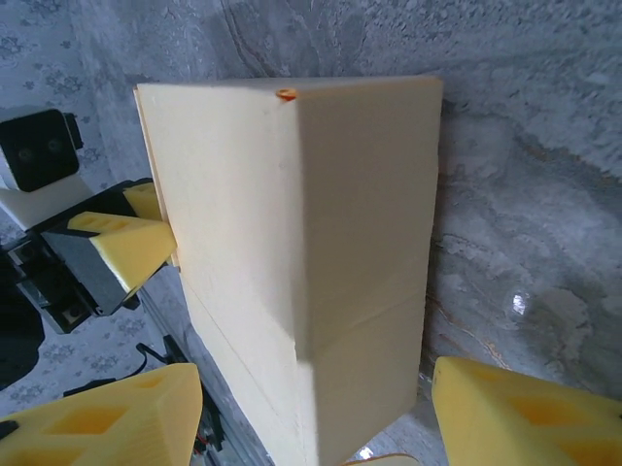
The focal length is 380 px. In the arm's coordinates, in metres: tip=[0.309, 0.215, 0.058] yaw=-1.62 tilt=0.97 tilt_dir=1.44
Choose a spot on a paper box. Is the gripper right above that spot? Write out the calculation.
Paper box: pixel (292, 243)
Spot straight below the gripper: (339, 365)
Error right in the image ≈ -0.004 m
Error up in the image ≈ 0.036 m
Image right, in the arm's axes = (cos(yaw), sin(yaw)) = (cos(-1.62), sin(-1.62)) = (-0.049, -0.999)
Image up, in the arm's axes = (-sin(yaw), cos(yaw)) = (0.999, -0.049)
Move = error right × image right + error up × image up = -0.004 × (-0.049, -0.999) + 0.036 × (0.999, -0.049) = (0.036, 0.002) m
Goal = tip + move = (0.309, 0.215) + (0.036, 0.002) = (0.345, 0.217) m
Distance to move = √(0.036² + 0.002²) = 0.036 m
Lined up (within 0.02 m)? 0.036 ≥ 0.02, so no
